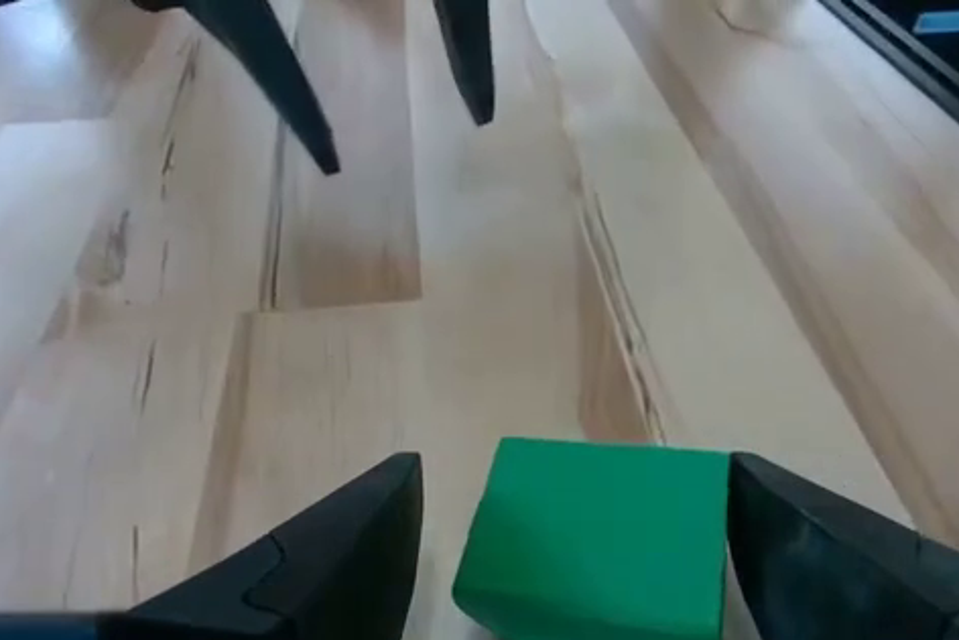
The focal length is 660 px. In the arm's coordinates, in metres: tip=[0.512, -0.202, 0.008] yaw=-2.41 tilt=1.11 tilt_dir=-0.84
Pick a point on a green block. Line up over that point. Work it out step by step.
Green block: at (600, 553)
Spot straight below the gripper: (581, 486)
Offset right in the picture ≈ 0.001 m
Offset up in the picture ≈ -0.016 m
Picture right, in the arm's axes = (cos(yaw), sin(yaw)) = (cos(-2.41), sin(-2.41)) = (-0.744, -0.668)
Picture up, in the arm's axes = (-sin(yaw), cos(yaw)) = (0.668, -0.744)
Move = offset right × picture right + offset up × picture up = 0.001 × (-0.744, -0.668) + (-0.016) × (0.668, -0.744) = (-0.011, 0.011) m
Goal = tip + move = (0.512, -0.202) + (-0.011, 0.011) = (0.501, -0.191) m
Distance to move = √((-0.011)² + 0.011²) = 0.016 m
Lined up to begin with (within 0.02 m)? 0.016 < 0.02, so yes
